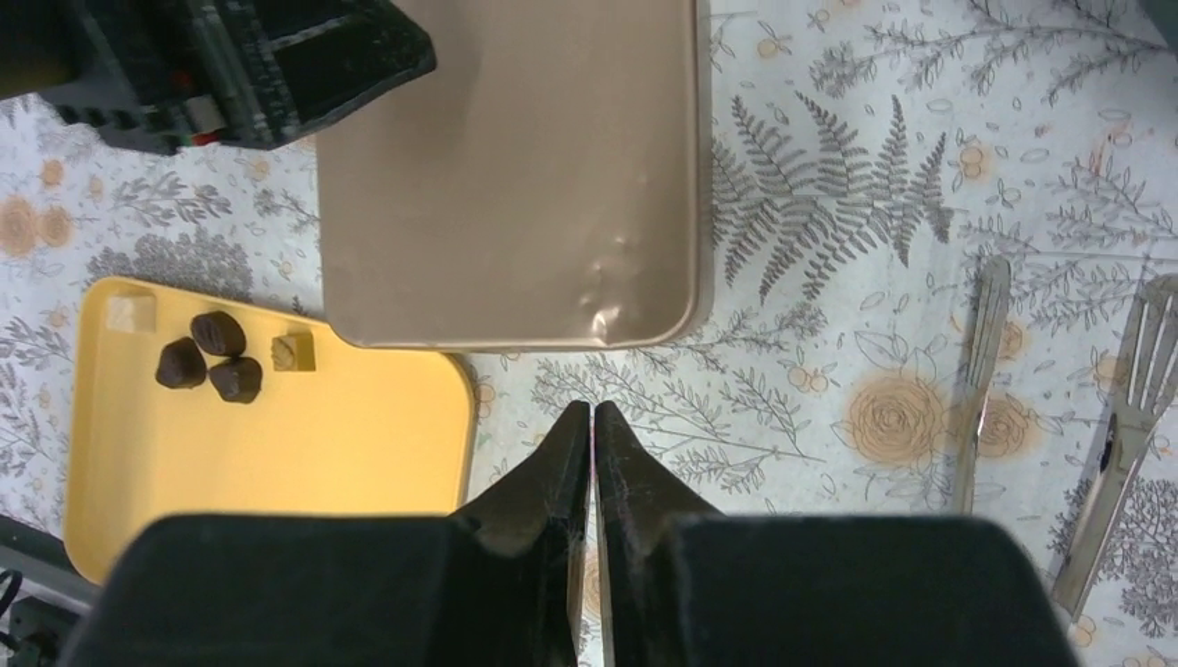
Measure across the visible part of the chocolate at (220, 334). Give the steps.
True span ~ 3.0 cm
Edges: (192, 334), (243, 334)
Apparent span = 243 - 192 = 51 px
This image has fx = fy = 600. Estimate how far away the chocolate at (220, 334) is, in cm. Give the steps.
Distance from the camera = focal length * true span / apparent span = 600 * 3.0 / 51 = 35.3 cm
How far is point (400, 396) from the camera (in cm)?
35.7
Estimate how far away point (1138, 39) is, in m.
0.25
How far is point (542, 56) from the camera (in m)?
0.25
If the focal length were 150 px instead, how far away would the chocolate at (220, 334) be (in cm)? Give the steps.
Distance from the camera = focal length * true span / apparent span = 150 * 3.0 / 51 = 8.8 cm
